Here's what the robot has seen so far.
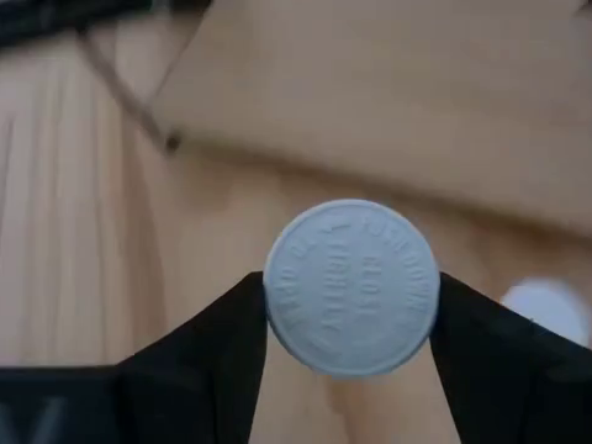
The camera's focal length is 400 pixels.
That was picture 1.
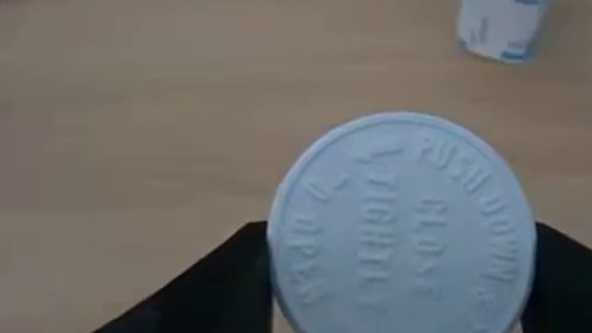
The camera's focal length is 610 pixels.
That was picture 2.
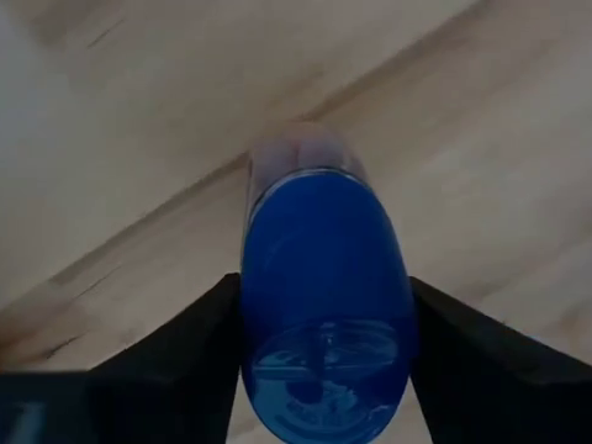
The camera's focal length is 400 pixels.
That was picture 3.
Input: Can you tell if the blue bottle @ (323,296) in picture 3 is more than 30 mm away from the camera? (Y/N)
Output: Y
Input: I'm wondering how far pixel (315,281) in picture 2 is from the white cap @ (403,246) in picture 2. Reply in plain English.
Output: The distance is about 15 mm.
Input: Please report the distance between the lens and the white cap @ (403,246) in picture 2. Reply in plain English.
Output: Depth: 96 mm.
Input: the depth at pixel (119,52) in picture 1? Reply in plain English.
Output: Somewhere near 443 mm.
